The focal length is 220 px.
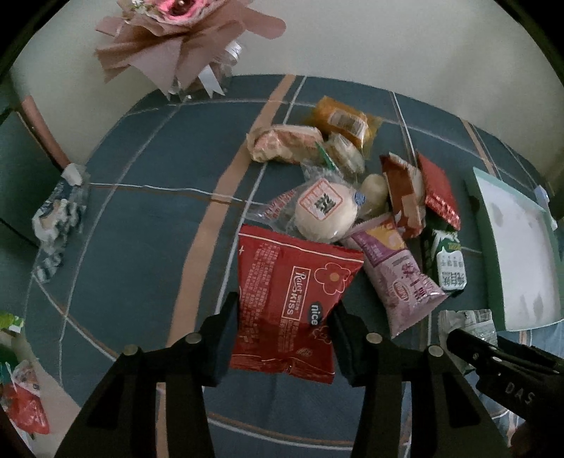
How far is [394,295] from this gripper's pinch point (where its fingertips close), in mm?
89

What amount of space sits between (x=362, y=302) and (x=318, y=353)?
9.0cm

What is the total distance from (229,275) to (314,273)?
0.105 meters

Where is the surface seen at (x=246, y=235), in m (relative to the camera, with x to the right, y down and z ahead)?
(-0.020, -0.003, 0.124)

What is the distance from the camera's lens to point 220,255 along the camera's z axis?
202 mm

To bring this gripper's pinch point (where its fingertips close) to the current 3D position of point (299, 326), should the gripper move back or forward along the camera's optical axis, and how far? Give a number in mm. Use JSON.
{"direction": "back", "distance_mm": 33}

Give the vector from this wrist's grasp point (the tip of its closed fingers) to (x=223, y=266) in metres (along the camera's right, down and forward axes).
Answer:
(-0.053, -0.012, 0.066)

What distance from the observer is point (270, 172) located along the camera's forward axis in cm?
24.6

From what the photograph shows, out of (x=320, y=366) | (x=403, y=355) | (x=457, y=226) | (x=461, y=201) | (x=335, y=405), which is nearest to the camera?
(x=403, y=355)

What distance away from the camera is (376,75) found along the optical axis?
0.337 metres

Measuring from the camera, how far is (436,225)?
205 mm

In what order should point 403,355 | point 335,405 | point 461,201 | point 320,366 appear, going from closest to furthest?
point 403,355
point 320,366
point 335,405
point 461,201

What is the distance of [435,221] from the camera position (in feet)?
0.676

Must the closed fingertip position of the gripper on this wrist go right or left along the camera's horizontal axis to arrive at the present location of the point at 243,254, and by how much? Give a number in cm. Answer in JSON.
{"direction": "left", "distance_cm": 2.1}

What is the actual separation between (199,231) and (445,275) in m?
0.250

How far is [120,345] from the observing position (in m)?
0.160

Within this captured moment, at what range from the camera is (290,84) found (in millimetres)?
361

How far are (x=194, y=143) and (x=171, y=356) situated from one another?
11.96 inches

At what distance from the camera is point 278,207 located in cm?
17.4

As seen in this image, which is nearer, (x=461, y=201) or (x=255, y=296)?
(x=255, y=296)

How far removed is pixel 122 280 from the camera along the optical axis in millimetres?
192

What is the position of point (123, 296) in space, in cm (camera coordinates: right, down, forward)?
(-17.2, 6.0, 18.4)

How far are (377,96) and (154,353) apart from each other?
20.00 inches

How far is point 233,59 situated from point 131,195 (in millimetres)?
268

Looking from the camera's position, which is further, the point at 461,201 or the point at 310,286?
the point at 461,201

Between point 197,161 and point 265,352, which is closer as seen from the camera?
point 265,352

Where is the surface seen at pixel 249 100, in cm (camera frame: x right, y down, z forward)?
(-5.8, -26.1, 33.4)
